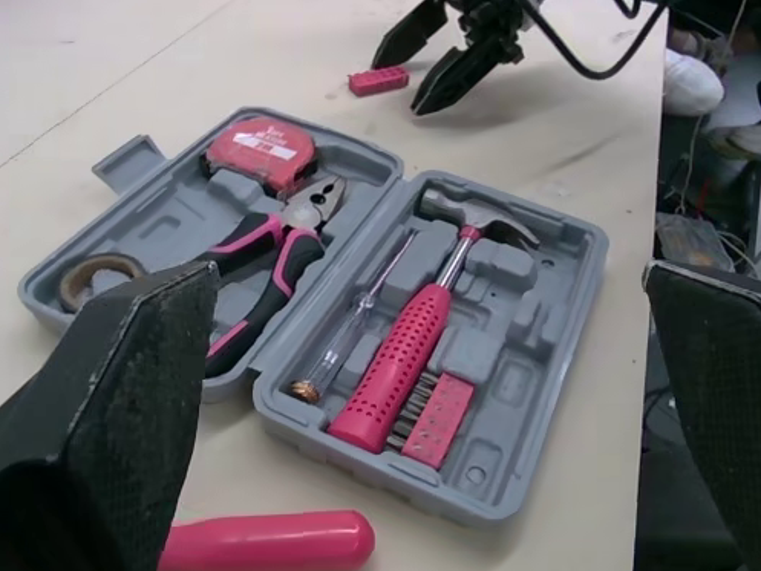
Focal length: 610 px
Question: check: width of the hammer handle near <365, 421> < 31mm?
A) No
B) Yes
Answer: B) Yes

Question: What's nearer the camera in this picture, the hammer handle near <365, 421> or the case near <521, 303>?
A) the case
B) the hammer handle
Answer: B) the hammer handle

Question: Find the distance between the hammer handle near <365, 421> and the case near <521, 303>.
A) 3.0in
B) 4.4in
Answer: B) 4.4in

